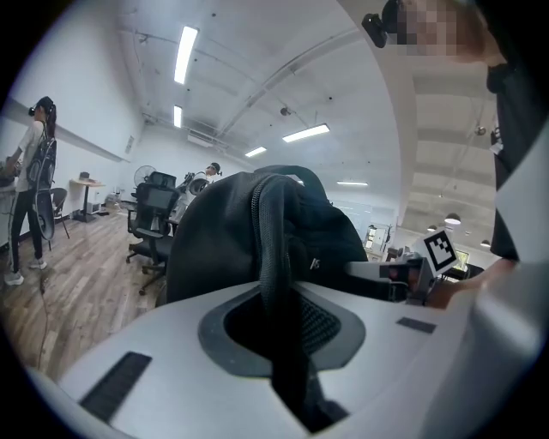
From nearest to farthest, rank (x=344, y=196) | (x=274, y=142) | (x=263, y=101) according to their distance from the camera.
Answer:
(x=263, y=101) < (x=274, y=142) < (x=344, y=196)

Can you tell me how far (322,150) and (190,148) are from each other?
16.272 feet

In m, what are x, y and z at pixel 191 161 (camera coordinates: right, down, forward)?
(-3.248, -2.193, 4.132)

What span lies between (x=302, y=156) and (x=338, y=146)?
5.714 feet

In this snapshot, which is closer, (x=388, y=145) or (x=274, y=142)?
(x=388, y=145)

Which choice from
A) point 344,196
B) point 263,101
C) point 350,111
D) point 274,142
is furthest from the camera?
point 344,196

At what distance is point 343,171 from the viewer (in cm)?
541.9

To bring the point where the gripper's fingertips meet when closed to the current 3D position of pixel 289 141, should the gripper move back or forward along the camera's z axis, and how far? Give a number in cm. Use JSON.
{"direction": "forward", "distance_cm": 278.1}

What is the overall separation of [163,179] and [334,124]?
3836 millimetres

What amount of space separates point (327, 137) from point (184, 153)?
502.0 cm

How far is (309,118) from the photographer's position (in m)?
2.866

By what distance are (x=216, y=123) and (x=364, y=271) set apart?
16.688 feet

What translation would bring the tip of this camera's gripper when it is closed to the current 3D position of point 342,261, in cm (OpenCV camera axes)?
(10.1, 1.6, 8.8)

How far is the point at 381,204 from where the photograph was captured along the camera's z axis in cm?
487.8

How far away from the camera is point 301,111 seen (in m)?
2.644

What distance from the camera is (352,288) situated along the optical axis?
0.186 metres

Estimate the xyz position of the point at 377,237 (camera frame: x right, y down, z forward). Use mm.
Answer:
(4587, 818, 5096)

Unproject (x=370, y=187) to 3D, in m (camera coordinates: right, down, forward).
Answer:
(4.554, -1.585, 5.491)

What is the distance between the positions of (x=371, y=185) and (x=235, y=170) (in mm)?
6394

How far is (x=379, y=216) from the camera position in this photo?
4895 mm

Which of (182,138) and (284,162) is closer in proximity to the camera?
(182,138)

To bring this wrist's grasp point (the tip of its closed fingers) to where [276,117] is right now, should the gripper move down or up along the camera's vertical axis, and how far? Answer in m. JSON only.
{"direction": "up", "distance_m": 2.914}

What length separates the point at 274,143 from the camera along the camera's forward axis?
4.593 metres

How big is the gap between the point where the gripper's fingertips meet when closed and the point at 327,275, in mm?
113

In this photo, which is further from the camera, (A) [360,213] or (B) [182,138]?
(A) [360,213]

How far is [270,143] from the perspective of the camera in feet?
15.263

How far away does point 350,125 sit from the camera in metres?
2.633
